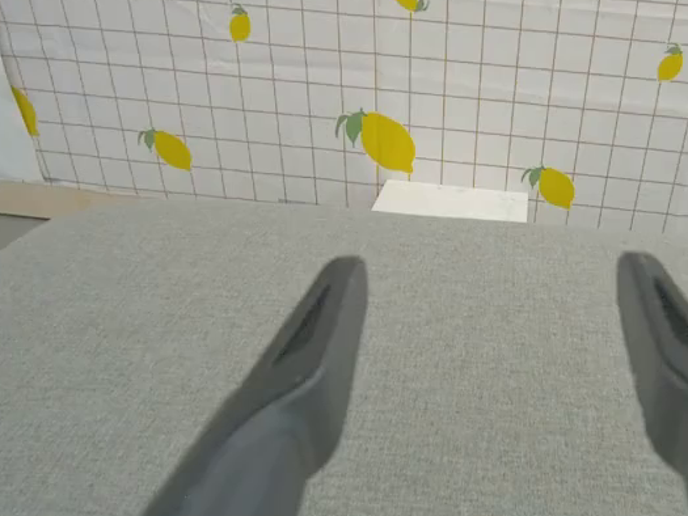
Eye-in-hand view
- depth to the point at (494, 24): 81.6 centimeters
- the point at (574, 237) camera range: 41.5 centimeters
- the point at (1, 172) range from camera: 116.7 centimeters
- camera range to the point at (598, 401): 27.5 centimeters
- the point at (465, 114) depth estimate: 89.3 centimeters
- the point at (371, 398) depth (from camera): 29.2 centimeters
